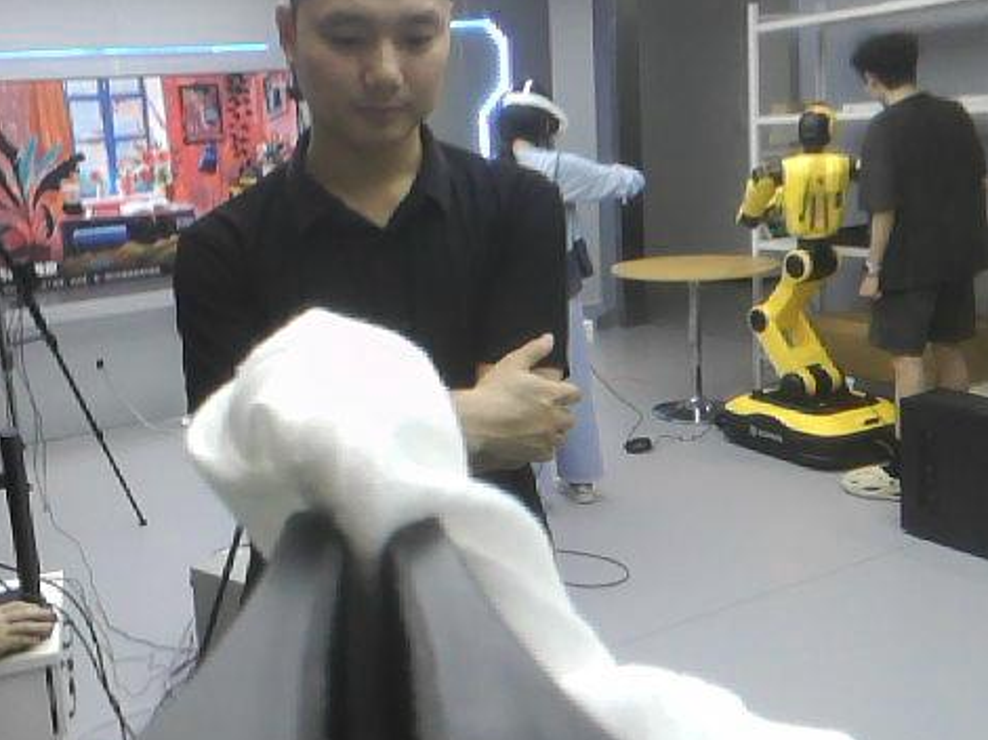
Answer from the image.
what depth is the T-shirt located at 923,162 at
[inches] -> 130.5 inches
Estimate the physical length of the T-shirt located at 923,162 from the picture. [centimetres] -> 60.0 centimetres
